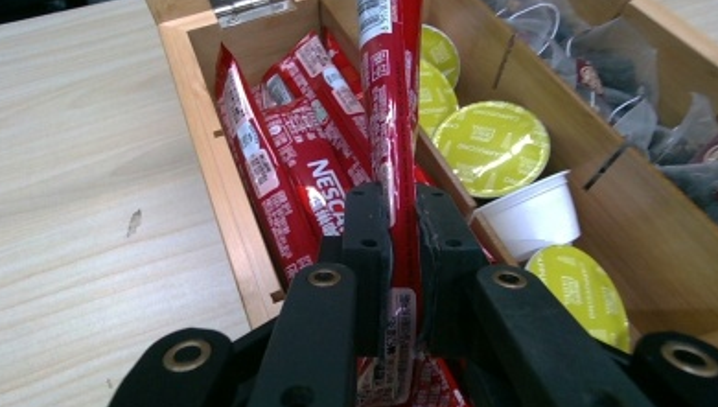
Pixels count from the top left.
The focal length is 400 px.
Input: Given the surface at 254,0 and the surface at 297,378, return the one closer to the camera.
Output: The surface at 297,378
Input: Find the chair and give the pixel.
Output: I can't answer that: there isn't a chair in the photo.
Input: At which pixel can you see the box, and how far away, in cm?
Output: 212,150, 15 centimeters
